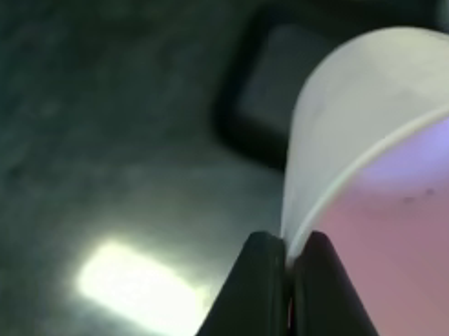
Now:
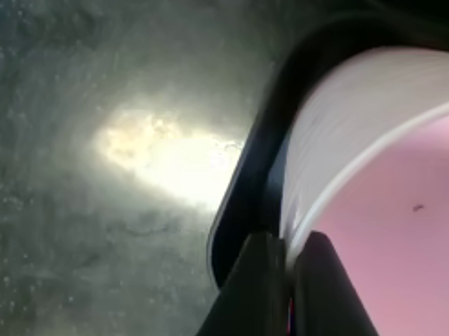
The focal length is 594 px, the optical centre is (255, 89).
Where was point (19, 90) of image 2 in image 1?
[110, 55]
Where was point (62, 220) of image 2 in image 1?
[125, 132]
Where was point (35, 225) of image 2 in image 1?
[109, 135]
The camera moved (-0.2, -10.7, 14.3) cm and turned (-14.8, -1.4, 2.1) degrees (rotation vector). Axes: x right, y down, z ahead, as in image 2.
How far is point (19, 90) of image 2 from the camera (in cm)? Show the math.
Match in image 1: (110, 55)
Lens distortion: small
Without the rotation = (110, 55) rotated by (14.8, 1.4, -2.1) degrees = (115, -99)
Shift in y = -99 - 90 = -189 px
Pixels from centre = -99 - 89 = -188 px
Depth = (focal length · move down - pixels from centre · move ahead) / shift = (594 · (-10.7) - (-188) · 14.3) / (-189) = (-6355.8 - (-2688.4)) / (-189) = -3667.4 / (-189) = 19.4 cm
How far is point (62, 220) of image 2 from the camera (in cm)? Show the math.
Match in image 1: (125, 132)
Lens distortion: small
Without the rotation = (125, 132) rotated by (14.8, 1.4, -2.1) degrees = (137, -18)
Shift in y = -18 - 220 = -238 px
Pixels from centre = -18 - 89 = -107 px
Depth = (focal length · move down - pixels from centre · move ahead) / shift = (594 · (-10.7) - (-107) · 14.3) / (-238) = (-6355.8 - (-1530.1)) / (-238) = -4825.7 / (-238) = 20.3 cm
